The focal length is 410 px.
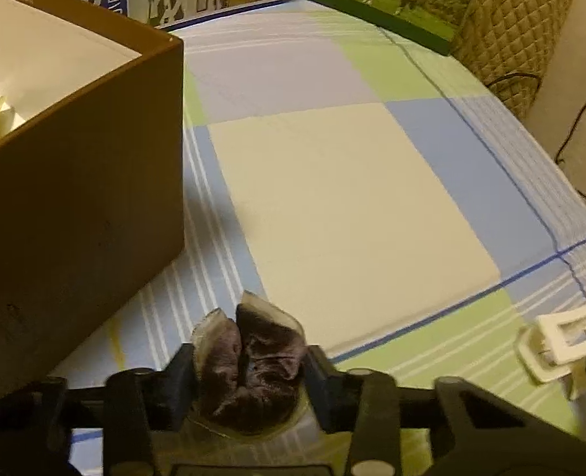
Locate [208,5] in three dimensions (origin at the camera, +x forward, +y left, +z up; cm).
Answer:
(34.9, 7.6, 22.6)

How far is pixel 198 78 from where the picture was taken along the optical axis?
30.1 centimetres

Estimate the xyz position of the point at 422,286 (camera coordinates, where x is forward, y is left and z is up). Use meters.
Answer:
(0.225, -0.074, -0.027)

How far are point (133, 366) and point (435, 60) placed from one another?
0.404 metres

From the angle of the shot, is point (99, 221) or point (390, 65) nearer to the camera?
point (99, 221)

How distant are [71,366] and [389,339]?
0.510 feet

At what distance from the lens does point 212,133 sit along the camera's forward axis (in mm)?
265

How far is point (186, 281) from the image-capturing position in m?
0.200

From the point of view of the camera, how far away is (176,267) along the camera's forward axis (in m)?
0.203

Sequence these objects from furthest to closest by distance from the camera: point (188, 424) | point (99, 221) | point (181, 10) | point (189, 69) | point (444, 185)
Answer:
1. point (181, 10)
2. point (189, 69)
3. point (444, 185)
4. point (188, 424)
5. point (99, 221)

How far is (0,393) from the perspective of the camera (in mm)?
129

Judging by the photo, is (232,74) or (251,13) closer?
(232,74)

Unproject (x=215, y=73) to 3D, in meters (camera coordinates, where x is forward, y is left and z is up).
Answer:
(0.308, 0.060, 0.132)

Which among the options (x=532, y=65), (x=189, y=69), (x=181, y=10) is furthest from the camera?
(x=532, y=65)

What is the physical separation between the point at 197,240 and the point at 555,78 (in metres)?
0.854

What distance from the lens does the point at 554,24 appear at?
61.6cm

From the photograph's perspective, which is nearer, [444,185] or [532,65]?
[444,185]

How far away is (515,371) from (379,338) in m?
0.088

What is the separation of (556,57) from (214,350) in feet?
2.974

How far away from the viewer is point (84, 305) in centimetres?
15.4

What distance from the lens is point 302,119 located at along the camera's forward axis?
11.46 inches

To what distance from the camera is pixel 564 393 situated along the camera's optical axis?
19.8 centimetres
